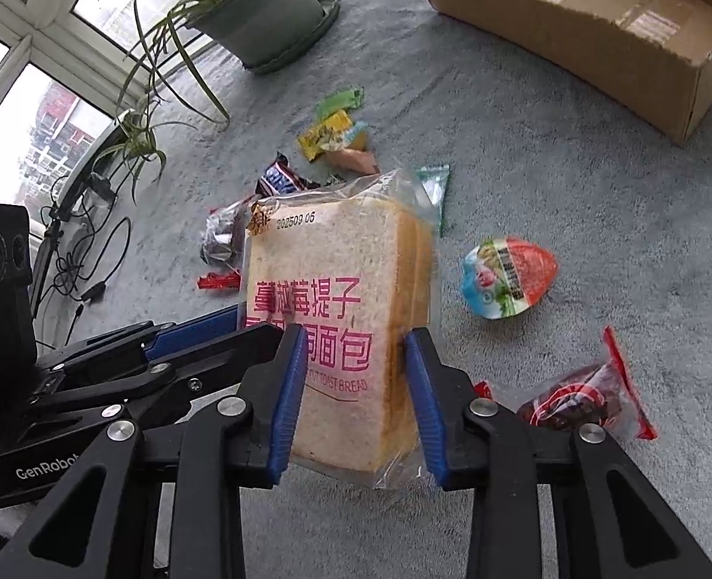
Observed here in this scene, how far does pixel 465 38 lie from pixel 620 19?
132 mm

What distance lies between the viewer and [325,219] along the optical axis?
0.137 metres

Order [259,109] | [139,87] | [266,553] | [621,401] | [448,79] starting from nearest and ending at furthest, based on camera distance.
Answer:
1. [621,401]
2. [266,553]
3. [448,79]
4. [259,109]
5. [139,87]

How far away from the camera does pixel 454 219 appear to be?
0.206 m

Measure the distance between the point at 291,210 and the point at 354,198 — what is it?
1.15 inches

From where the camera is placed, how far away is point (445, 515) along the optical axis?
16.0 centimetres

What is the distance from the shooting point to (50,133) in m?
0.917

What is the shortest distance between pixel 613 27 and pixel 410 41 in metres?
0.201

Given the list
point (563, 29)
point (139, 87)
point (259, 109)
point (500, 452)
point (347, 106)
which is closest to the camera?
point (500, 452)

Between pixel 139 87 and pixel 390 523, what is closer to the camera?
pixel 390 523

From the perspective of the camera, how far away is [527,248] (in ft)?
0.551

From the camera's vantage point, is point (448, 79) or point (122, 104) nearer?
point (448, 79)

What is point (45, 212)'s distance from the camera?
0.588 meters

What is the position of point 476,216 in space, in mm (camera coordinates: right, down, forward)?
(68, -40, 200)

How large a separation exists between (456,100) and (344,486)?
259 mm

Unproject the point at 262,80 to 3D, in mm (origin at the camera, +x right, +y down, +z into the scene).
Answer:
(-113, -249, 384)

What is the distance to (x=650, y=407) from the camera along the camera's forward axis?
0.407ft

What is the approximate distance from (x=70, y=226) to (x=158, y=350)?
660 mm

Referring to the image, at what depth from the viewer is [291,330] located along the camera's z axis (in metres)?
0.119

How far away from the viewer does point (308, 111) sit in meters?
0.313

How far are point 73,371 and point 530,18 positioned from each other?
1.041 ft

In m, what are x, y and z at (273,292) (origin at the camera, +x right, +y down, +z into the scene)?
(-0.034, 0.002, 0.150)

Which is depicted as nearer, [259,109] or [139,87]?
[259,109]
